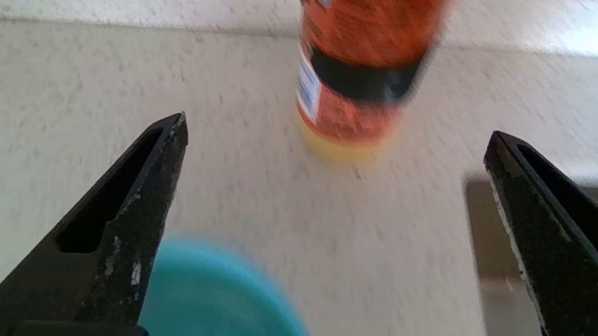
camera distance: the point at column 193, row 103 less than the point at column 548, row 232? Return a boolean.
=> False
Distance of the point at column 195, row 152 from the lens (centimeters)?
=> 22.6 cm.
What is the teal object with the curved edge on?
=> A pale, glossy surface
For this image, determine the depth of the point at column 337, row 67. Measure in centimeters.
=> 16.7 cm.
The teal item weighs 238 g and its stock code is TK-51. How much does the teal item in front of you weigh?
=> 238 g
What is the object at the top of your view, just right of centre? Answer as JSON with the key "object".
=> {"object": "orange-red container with a black band"}
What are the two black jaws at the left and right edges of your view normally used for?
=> Gripping and holding objects
Please report how much more distance separates the camera from the point at column 64, row 80 than from the orange plastic detergent bottle at column 368, row 33. Measure in centimeters.
=> 10.4 cm.
